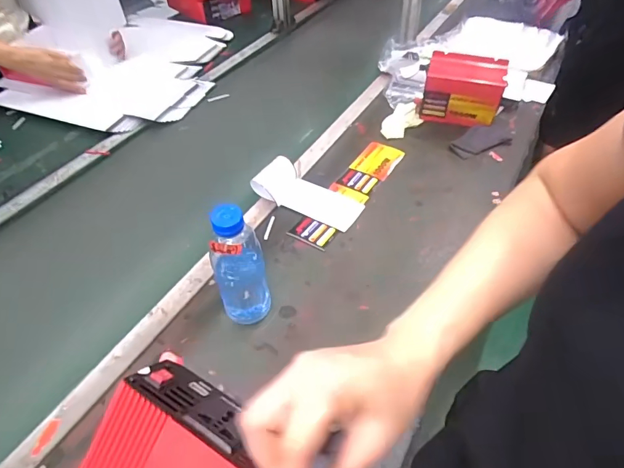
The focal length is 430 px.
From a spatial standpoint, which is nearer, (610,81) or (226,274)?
(226,274)

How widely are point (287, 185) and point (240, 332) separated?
31.3cm

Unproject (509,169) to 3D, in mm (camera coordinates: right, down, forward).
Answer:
(421, -138, 899)

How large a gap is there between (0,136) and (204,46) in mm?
568

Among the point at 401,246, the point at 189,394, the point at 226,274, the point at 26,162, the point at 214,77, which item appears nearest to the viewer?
the point at 189,394

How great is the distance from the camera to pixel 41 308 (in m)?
0.74

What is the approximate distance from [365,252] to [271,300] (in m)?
0.19

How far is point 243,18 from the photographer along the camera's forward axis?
137.5cm

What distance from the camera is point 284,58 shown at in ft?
4.25

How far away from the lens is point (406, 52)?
1150 mm

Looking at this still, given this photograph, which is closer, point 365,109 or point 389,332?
point 389,332

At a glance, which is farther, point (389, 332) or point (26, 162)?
point (26, 162)

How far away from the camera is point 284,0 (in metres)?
1.28

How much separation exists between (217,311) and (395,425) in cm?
47.7

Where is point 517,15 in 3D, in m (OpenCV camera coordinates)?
(0.626, -0.665, 1.283)

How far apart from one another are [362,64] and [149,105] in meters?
0.76

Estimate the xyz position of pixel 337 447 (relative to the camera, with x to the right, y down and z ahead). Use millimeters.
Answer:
(15, 126, 254)

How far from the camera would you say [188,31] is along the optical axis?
1252 millimetres

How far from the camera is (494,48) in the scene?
1.26m

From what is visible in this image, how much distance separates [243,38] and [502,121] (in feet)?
2.62

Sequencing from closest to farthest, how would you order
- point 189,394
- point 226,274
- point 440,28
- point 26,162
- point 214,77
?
point 189,394 → point 226,274 → point 26,162 → point 214,77 → point 440,28

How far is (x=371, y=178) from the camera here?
34.74 inches

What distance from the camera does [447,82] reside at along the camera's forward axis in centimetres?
90.3
